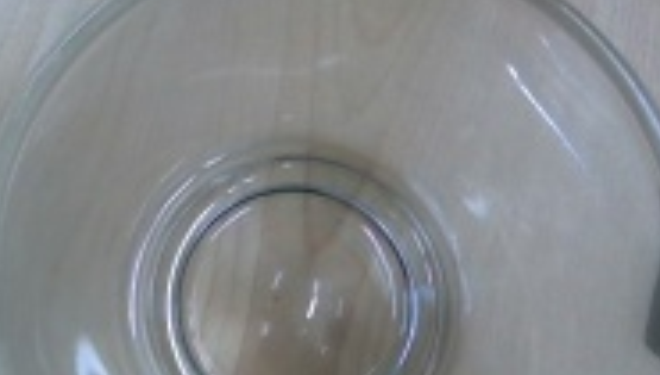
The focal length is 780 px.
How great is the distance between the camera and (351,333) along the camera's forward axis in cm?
14.2

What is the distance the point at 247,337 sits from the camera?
139mm

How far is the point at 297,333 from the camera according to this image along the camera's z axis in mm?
140

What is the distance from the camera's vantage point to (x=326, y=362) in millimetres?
140

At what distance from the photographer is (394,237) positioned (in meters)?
0.14

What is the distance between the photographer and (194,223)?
0.14 meters

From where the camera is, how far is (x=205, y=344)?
13.6 centimetres
